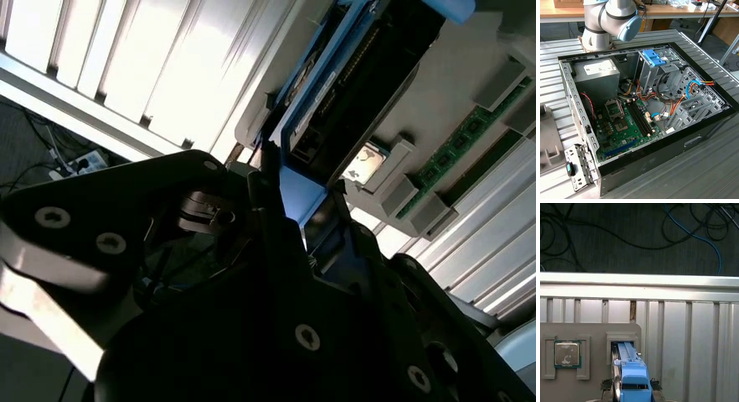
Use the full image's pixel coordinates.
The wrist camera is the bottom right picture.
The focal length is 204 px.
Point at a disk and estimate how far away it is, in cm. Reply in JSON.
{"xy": [627, 358], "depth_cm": 17.9}
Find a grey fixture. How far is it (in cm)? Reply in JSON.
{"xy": [550, 333], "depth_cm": 27.9}
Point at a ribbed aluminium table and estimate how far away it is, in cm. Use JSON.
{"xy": [705, 337], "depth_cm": 29.0}
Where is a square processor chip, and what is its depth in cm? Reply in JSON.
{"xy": [566, 354], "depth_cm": 27.0}
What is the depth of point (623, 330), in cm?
28.1
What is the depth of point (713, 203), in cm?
110.3
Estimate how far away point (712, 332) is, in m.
0.29
